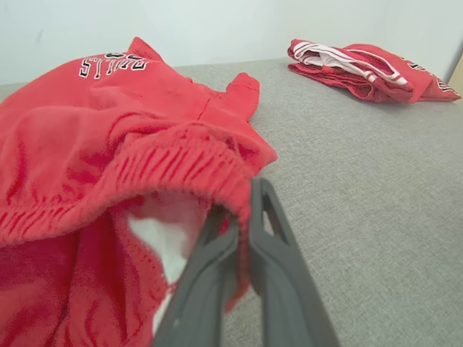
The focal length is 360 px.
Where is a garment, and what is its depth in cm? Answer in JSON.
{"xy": [358, 67], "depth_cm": 42.5}
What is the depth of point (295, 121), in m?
0.34
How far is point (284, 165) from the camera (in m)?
0.27
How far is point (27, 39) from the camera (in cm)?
45.9
